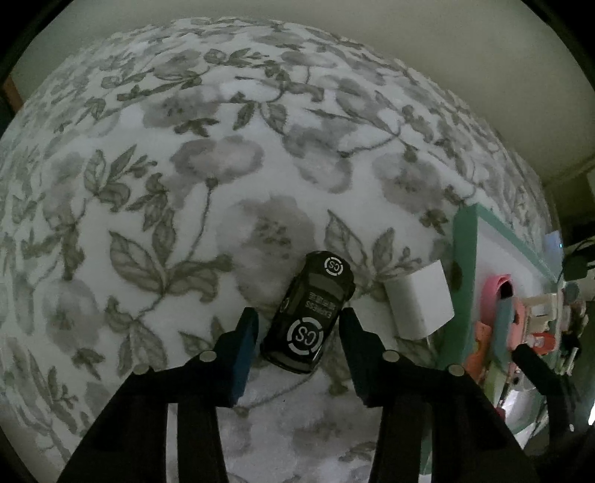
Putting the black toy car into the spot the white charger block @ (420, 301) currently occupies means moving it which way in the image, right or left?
right
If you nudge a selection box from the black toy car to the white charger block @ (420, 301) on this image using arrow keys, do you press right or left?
right
